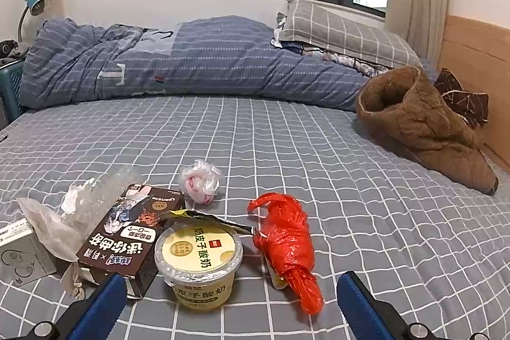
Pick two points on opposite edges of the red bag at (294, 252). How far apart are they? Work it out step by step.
Actual size ≈ 5.5 cm
Endpoints: (265, 259), (313, 249)
Apparent size = √((313 − 265)² + (259 − 249)²) = 49 px
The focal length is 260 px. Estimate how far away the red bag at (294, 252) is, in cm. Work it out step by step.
Depth = focal length × actual size ÷ apparent size = 260 × 5.5 ÷ 49 = 29.2 cm
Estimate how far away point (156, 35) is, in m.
0.847
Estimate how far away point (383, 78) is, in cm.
59.6
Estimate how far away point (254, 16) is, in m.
1.027
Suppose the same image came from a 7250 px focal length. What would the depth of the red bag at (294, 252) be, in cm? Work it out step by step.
Depth = focal length × actual size ÷ apparent size = 7250 × 5.5 ÷ 49 = 813.8 cm
